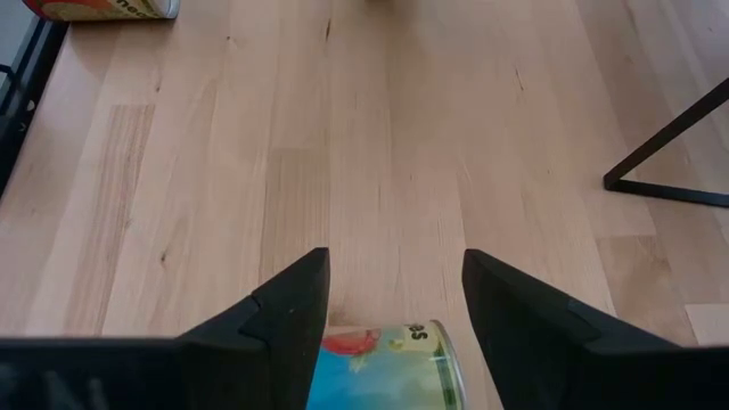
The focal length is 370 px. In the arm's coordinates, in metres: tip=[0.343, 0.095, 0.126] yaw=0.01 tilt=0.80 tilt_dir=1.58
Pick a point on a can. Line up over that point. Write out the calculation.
Can: at (385, 369)
Spot straight below the gripper: (379, 327)
Error right in the image ≈ 0.000 m
Error up in the image ≈ -0.026 m
Image right, in the arm's axes = (cos(yaw), sin(yaw)) = (cos(0.01), sin(0.01)) = (1.000, 0.010)
Image up, in the arm's axes = (-sin(yaw), cos(yaw)) = (-0.010, 1.000)
Move = error right × image right + error up × image up = 0.000 × (1.000, 0.010) + (-0.026) × (-0.010, 1.000) = (0.000, -0.026) m
New position = tip + move = (0.343, 0.095) + (0.000, -0.026) = (0.343, 0.069) m
Length of the move = √(0.000² + (-0.026)²) = 0.026 m
Lined up already (within 0.02 m)? 0.026 ≥ 0.02, so no
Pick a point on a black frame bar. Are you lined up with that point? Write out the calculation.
Black frame bar: at (649, 148)
Spot straight below the gripper: (379, 327)
Error right in the image ≈ 0.172 m
Error up in the image ≈ 0.103 m
Image right, in the arm's axes = (cos(yaw), sin(yaw)) = (cos(0.01), sin(0.01)) = (1.000, 0.010)
Image up, in the arm's axes = (-sin(yaw), cos(yaw)) = (-0.010, 1.000)
Move = error right × image right + error up × image up = 0.172 × (1.000, 0.010) + 0.103 × (-0.010, 1.000) = (0.171, 0.105) m
New position = tip + move = (0.343, 0.095) + (0.171, 0.105) = (0.514, 0.200) m
Length of the move = √(0.171² + 0.105²) = 0.201 m
Lined up (within 0.02 m)? 0.201 ≥ 0.02, so no
